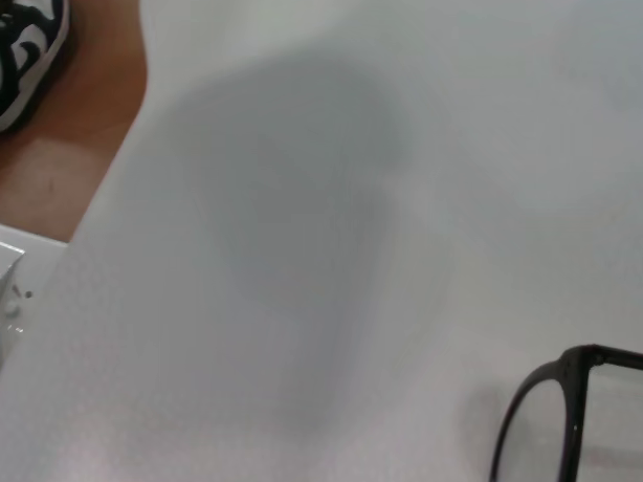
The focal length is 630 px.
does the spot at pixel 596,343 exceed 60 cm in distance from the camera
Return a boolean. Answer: false
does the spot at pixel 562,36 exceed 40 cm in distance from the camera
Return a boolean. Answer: false
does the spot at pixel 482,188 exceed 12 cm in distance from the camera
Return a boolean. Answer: true
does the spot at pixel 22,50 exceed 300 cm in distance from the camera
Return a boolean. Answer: false
